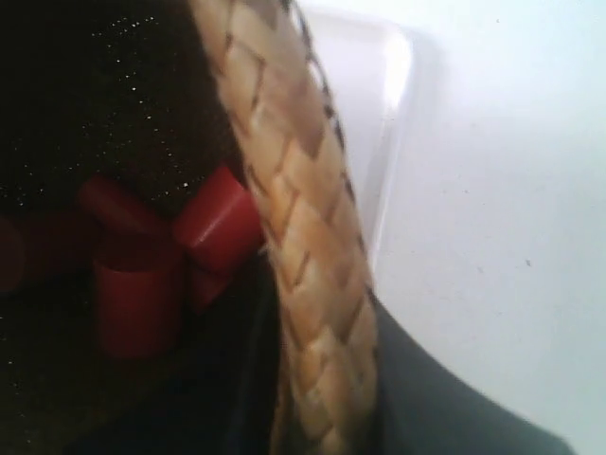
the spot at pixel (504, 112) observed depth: 31.3 cm
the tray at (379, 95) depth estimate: 31.5 cm
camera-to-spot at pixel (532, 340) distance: 30.1 cm
